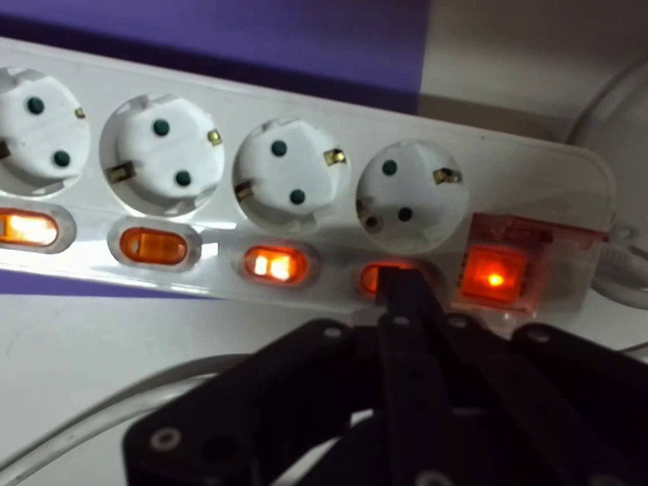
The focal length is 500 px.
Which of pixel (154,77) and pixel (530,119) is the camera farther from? pixel (530,119)
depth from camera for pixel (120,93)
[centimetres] 15.4
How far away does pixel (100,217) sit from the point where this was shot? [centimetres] 16.3
